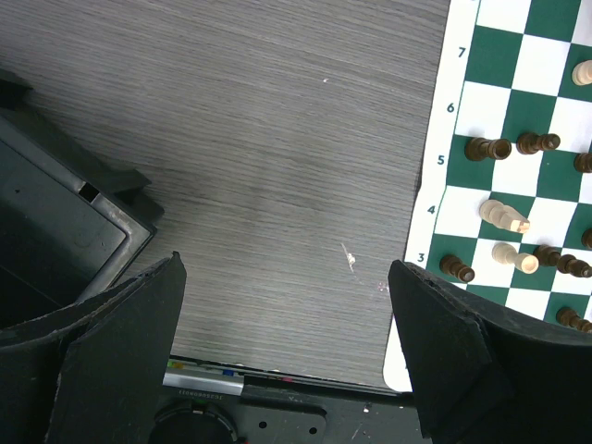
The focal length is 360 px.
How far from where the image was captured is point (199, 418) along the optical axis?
255mm

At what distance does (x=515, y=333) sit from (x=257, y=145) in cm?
20.3

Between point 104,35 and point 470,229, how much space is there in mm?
283

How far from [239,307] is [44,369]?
8.14 inches

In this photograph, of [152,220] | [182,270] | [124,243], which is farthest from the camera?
[152,220]

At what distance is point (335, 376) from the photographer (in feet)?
0.936

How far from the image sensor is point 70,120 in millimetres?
230

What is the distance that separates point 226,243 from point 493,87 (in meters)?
0.219

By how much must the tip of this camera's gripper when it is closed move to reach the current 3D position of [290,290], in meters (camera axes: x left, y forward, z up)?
(0.001, 0.119, -0.031)

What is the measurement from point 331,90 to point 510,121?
133 mm

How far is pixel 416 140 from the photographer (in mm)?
257

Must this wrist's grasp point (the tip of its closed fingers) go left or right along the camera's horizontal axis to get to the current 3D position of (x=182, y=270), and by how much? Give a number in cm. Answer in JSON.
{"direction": "left", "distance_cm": 4.2}

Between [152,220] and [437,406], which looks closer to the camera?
[437,406]

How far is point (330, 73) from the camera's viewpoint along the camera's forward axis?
242 mm

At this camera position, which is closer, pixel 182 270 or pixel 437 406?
pixel 437 406

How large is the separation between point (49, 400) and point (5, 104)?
0.628 ft

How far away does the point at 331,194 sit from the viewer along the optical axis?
25.8cm

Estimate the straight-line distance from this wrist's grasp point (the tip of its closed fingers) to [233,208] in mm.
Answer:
114

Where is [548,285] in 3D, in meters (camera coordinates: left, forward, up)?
(-0.203, 0.289, -0.049)

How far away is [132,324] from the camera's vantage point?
98mm

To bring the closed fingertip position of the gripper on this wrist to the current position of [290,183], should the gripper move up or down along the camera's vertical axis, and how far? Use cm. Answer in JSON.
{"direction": "up", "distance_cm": 4.6}

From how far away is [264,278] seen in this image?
264 mm

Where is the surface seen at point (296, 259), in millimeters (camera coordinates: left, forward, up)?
(0, 264, -26)

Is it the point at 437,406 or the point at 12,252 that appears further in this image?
the point at 12,252

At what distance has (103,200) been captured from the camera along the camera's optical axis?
0.167 meters

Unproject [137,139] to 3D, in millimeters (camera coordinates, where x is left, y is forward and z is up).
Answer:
(105, 237, 56)

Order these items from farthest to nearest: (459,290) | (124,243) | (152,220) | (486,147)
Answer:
(486,147), (152,220), (124,243), (459,290)
